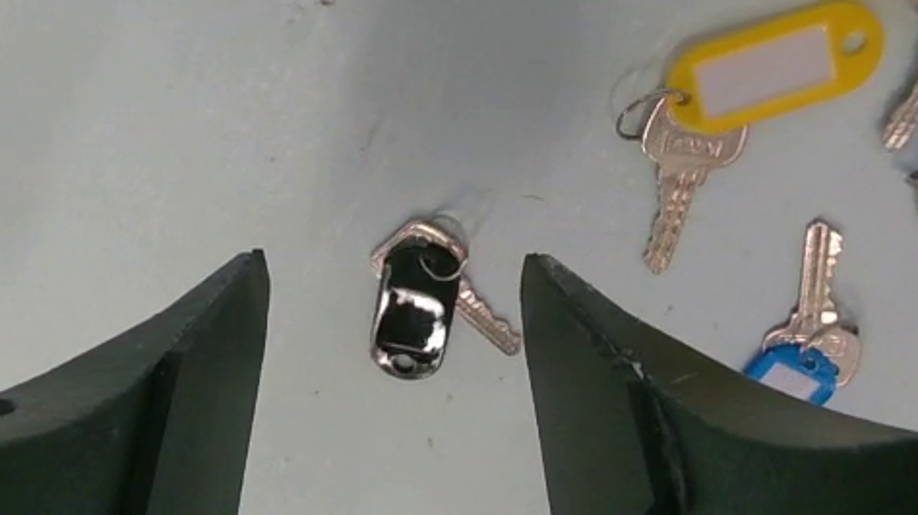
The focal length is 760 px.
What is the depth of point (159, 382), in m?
0.084
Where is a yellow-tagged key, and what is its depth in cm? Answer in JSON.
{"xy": [767, 68], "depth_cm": 17.3}
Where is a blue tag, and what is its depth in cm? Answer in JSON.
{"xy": [806, 376], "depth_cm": 21.0}
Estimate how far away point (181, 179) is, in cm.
20.7
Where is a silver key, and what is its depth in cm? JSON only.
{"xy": [686, 155], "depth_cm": 18.7}
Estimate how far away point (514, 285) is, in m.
0.212
